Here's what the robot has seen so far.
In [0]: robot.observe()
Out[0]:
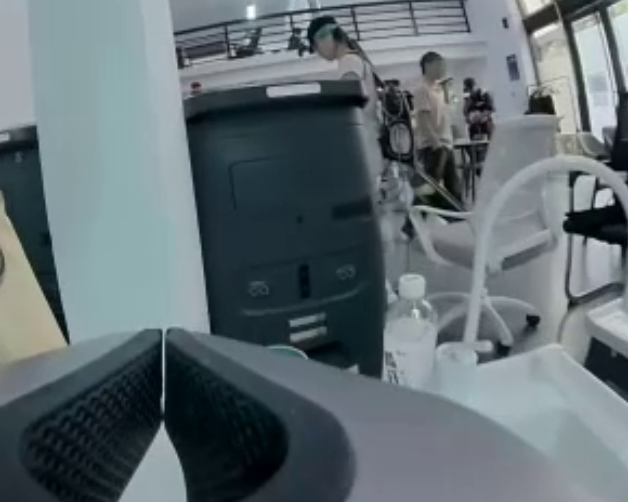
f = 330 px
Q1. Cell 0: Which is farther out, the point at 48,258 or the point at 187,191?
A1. The farther one is the point at 48,258.

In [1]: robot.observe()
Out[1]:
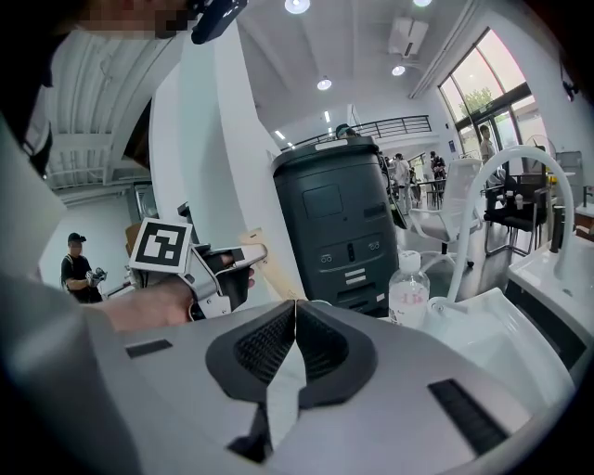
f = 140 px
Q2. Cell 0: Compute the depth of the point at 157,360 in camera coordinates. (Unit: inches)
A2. Maybe 3.8 inches.

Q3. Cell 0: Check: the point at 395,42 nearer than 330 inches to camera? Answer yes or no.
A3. Yes

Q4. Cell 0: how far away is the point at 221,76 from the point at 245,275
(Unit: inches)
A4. It's about 208.7 inches.

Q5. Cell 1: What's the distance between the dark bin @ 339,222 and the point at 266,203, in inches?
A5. My estimate is 12.0 inches.

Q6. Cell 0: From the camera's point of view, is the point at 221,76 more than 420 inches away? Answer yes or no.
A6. No

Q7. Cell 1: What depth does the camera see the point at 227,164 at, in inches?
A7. The point at 227,164 sits about 11.5 inches away.

